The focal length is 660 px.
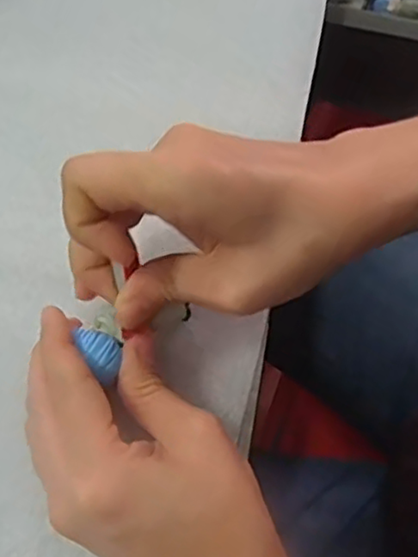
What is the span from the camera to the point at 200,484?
0.219 metres

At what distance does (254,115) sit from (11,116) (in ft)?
0.391

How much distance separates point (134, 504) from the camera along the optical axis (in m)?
0.210

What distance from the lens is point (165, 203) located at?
214mm

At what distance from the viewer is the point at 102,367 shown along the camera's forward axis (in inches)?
9.82

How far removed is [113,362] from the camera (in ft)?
0.829

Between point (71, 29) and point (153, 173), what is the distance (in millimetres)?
164

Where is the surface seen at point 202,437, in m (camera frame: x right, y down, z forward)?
(-0.003, 0.057, 0.234)

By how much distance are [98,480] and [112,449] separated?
1.1 centimetres

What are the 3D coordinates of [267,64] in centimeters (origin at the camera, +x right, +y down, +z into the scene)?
(2.8, -10.7, 33.2)

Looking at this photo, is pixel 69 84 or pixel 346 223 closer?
pixel 346 223

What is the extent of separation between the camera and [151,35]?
1.111 ft

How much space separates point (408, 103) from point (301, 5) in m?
0.281

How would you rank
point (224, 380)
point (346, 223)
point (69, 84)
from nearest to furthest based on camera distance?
point (346, 223) < point (224, 380) < point (69, 84)

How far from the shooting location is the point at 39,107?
1.053ft

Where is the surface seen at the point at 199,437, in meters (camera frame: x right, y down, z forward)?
(-0.003, 0.056, 0.234)

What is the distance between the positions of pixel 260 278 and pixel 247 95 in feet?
0.432

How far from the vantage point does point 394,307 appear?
504 mm

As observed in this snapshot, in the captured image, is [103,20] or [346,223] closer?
[346,223]

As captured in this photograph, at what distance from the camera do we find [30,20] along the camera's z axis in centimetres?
33.0

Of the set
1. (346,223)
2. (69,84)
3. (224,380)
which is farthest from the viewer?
(69,84)

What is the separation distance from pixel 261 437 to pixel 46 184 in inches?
13.27
